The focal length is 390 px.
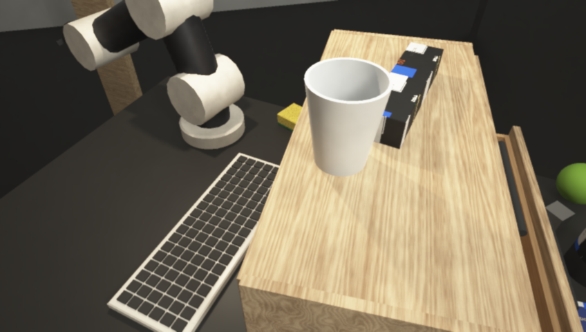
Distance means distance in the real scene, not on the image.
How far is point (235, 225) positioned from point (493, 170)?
39.7 cm

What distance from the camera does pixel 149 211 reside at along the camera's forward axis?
68.9cm

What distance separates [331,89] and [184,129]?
48.9cm

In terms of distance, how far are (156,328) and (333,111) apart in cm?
39.0

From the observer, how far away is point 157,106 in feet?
3.048

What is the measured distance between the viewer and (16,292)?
22.65 inches

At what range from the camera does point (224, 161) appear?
30.93 inches

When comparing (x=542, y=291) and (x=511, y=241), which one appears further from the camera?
(x=542, y=291)

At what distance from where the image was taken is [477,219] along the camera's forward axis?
356mm

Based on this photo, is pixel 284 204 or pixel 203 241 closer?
pixel 284 204

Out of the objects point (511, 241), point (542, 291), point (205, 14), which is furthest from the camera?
point (205, 14)

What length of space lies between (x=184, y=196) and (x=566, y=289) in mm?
586

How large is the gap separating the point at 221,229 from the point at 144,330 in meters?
0.182

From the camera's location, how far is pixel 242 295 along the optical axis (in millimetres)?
318

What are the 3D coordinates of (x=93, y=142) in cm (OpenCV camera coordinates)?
(-42.2, -4.9, 82.9)

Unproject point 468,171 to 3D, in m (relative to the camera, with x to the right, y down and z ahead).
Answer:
(0.181, 0.005, 0.403)

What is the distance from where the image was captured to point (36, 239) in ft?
2.118

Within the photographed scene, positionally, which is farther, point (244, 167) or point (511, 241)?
point (244, 167)

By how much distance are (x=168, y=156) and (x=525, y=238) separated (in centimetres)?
63.9

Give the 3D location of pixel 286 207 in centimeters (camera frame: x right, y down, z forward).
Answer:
(-0.6, 3.9, 36.7)

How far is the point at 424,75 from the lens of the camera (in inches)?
18.54

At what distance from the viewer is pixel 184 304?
1.786 ft

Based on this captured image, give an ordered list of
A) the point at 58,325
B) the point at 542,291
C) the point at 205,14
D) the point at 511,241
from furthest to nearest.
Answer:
the point at 205,14 > the point at 58,325 > the point at 542,291 > the point at 511,241
